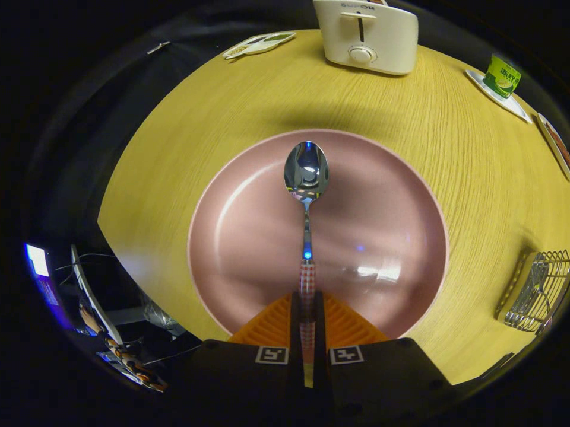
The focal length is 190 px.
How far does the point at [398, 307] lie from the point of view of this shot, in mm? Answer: 111 mm
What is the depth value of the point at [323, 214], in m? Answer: 0.146 m
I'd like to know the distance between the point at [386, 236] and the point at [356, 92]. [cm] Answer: 19.1 cm
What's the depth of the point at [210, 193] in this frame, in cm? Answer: 15.8 cm
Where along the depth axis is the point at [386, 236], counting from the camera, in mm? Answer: 128 mm
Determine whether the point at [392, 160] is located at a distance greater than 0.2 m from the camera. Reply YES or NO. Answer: NO
